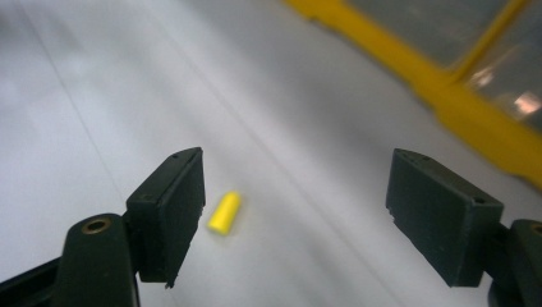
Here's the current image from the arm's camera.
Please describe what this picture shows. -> The picture shows two dark gripper jaws held open above a pale surface, with a small yellow cylindrical object between them and part of a yellow-framed item at the upper right.
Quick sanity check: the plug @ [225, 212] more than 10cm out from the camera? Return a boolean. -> true
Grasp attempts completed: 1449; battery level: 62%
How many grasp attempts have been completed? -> 1449 grasp attempts
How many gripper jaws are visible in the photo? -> Two gripper jaws
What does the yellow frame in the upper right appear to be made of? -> Apparently plastic
